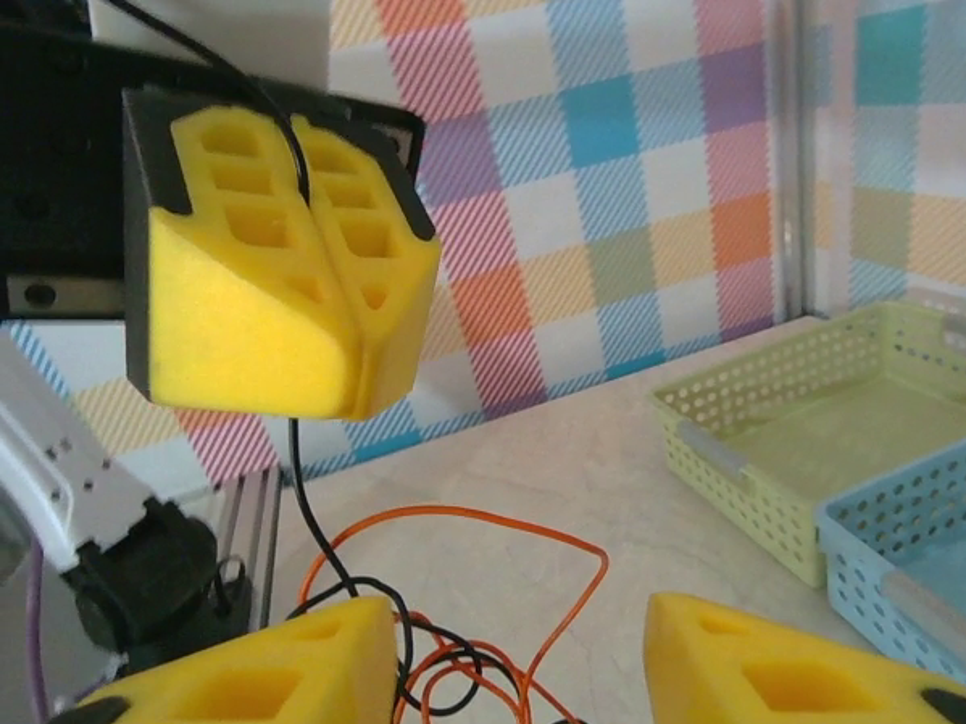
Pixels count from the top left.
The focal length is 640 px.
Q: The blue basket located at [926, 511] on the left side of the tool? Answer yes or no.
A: no
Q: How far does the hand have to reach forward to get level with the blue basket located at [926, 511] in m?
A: approximately 0.28 m
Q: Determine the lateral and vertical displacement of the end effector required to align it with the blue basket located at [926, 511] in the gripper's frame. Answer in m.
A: right 0.28 m, then down 0.19 m
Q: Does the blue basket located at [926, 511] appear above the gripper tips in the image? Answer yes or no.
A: yes
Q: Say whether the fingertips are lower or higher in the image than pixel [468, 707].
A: higher
